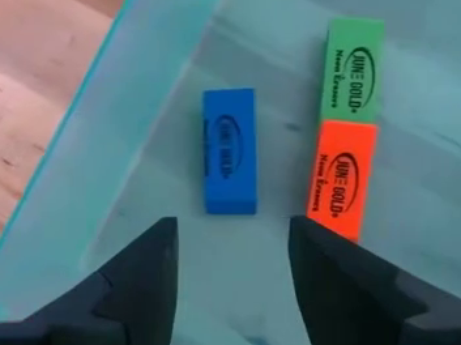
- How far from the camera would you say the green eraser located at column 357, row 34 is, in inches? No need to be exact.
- 6 in.
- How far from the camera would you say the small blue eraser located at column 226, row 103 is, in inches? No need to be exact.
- 7 in.
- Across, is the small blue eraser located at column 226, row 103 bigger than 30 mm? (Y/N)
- N.
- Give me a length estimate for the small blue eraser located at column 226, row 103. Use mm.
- 49 mm.
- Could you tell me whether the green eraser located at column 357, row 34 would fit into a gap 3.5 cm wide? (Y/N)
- Y.
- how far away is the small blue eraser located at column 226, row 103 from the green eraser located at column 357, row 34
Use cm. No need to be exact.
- 6 cm.
